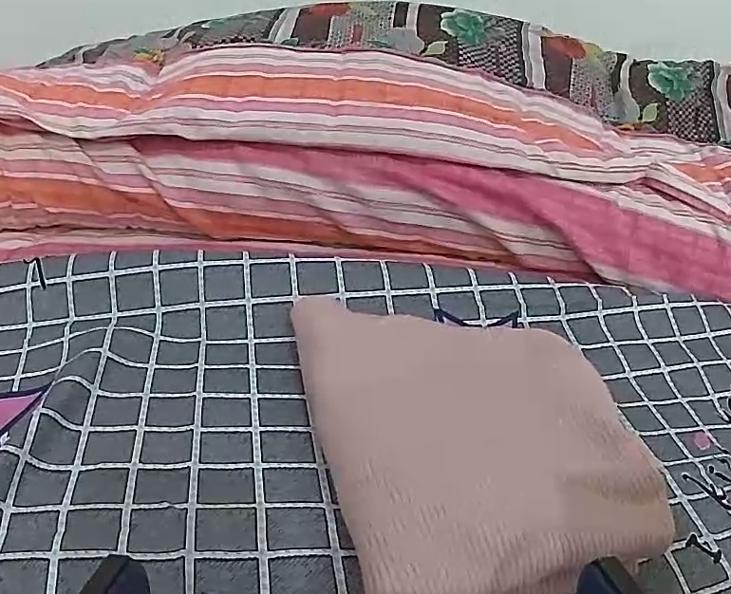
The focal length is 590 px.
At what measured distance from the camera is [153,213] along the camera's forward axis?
58.3cm

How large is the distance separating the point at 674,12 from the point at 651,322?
472 mm

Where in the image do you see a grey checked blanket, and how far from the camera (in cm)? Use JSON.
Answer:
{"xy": [202, 446], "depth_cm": 38.1}

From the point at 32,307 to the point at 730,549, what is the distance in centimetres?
61.4

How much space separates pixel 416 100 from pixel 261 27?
226 mm

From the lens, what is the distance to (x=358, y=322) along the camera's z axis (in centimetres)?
46.7

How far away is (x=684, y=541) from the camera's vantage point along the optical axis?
324mm

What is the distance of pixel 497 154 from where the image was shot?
56.9 cm

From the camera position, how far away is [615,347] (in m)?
0.53

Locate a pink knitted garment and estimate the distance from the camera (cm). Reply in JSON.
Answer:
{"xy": [480, 459], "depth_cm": 32.2}

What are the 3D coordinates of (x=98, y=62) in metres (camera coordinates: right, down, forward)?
(-0.334, -0.315, 0.652)

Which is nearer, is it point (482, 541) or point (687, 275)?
point (482, 541)

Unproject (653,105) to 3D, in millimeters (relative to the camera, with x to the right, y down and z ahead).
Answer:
(367, -263, 667)

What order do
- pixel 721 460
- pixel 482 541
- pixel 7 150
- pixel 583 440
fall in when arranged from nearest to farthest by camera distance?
pixel 482 541, pixel 583 440, pixel 721 460, pixel 7 150

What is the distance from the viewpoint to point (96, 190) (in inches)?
22.51

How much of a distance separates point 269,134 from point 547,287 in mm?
313

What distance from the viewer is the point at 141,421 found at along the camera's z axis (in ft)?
1.30

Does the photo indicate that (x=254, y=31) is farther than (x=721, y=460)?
Yes

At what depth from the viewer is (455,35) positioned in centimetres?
66.2
